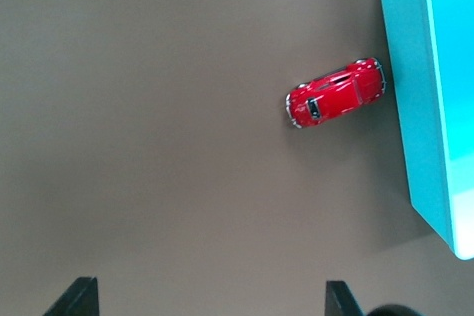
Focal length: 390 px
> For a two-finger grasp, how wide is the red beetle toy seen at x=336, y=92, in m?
0.044 metres
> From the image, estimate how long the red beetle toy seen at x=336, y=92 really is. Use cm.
10.9 centimetres
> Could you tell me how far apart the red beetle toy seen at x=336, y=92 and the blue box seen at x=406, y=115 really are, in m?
0.086 metres
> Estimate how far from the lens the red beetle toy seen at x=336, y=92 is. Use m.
0.399 metres
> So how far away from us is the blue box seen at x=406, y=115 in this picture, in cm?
41.7 centimetres
